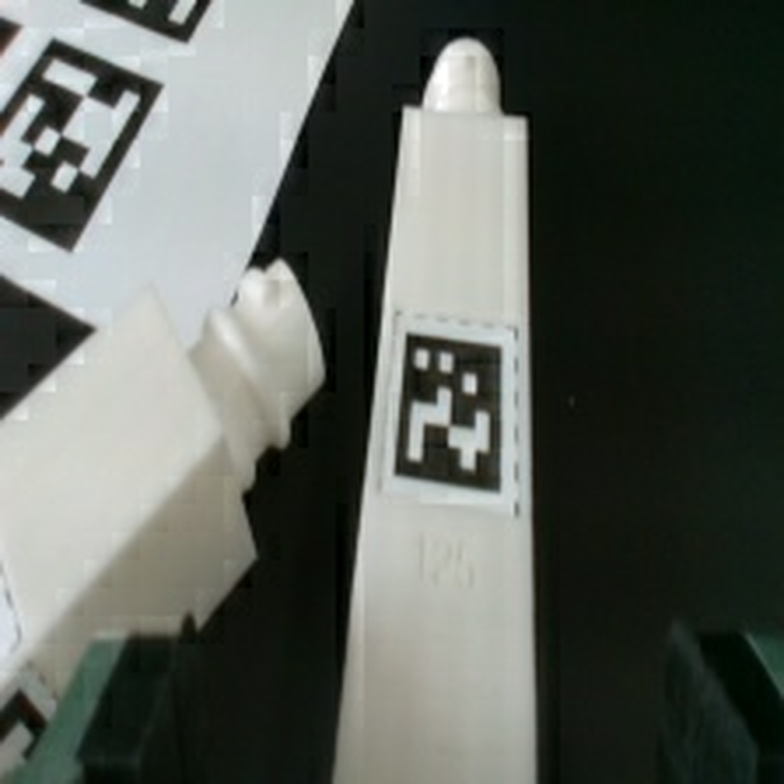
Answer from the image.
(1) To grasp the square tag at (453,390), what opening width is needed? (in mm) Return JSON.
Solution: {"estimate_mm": 24}
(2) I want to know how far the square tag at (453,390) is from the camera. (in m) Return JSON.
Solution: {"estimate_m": 0.109}
